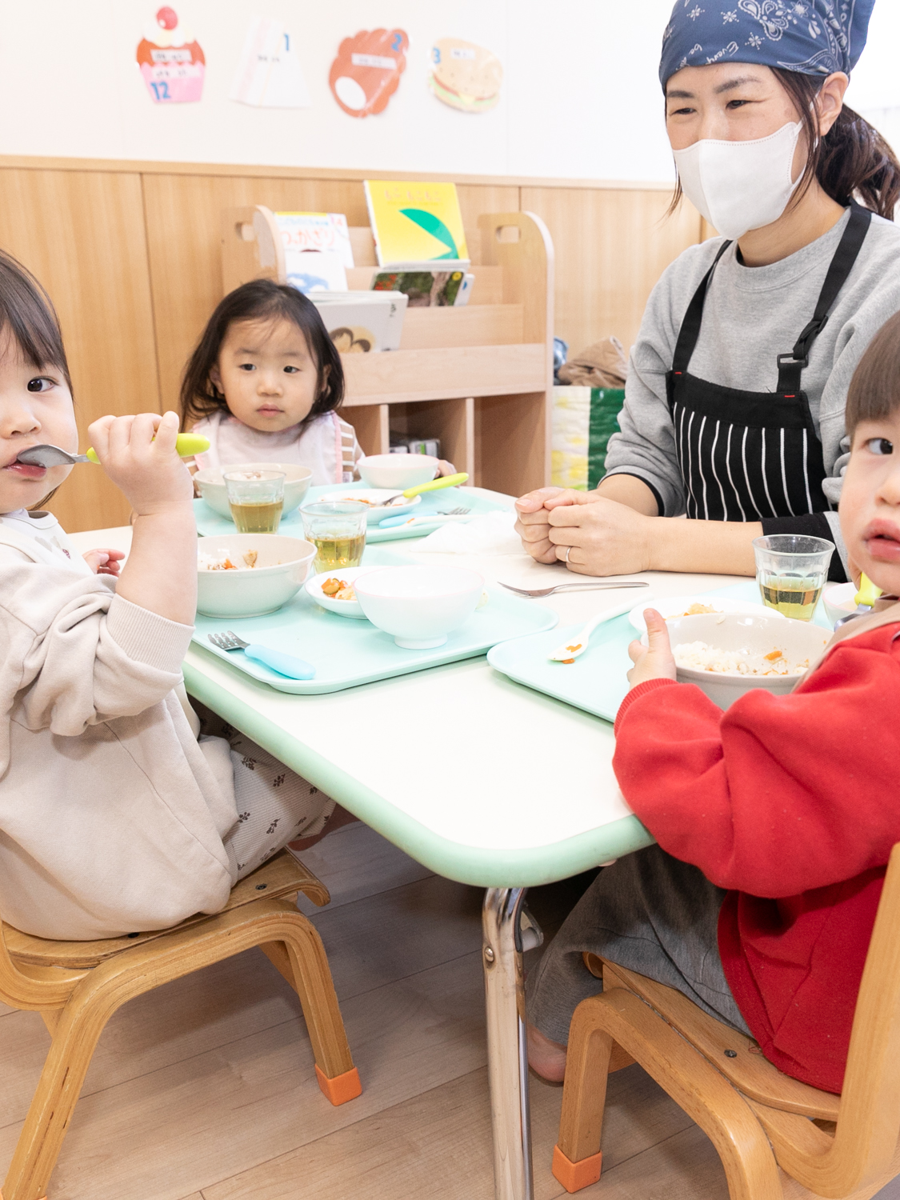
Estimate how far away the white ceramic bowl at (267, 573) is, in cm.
107.2
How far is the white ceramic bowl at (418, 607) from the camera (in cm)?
98.0
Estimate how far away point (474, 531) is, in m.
1.38
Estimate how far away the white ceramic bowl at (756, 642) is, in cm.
91.8
